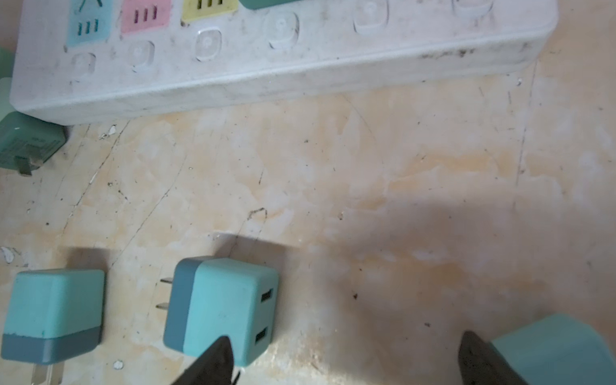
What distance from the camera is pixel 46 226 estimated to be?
0.218m

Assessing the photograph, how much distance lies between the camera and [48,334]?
6.54 inches

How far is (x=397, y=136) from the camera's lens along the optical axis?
5.37 inches

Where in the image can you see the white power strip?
(287,58)

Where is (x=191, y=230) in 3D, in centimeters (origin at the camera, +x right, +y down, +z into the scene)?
(-6.9, 2.2, 17.4)

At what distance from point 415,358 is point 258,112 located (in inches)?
5.92

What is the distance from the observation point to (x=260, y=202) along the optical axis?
160 mm

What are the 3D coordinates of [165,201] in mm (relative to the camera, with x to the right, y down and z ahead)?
(-88, 5, 184)

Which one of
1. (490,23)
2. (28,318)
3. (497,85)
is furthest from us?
(28,318)

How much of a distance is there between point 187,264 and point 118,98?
0.326 ft

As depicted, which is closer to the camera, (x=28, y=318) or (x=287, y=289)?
(x=287, y=289)

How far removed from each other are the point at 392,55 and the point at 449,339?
123 mm

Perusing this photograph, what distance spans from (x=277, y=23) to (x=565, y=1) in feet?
0.454

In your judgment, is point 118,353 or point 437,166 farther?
point 118,353

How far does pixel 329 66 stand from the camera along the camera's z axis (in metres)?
0.125

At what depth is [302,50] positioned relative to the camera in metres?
0.129

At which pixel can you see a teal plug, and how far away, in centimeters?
(224, 309), 13.0 centimeters

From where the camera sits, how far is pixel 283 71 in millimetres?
133

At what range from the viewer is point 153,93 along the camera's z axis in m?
0.162
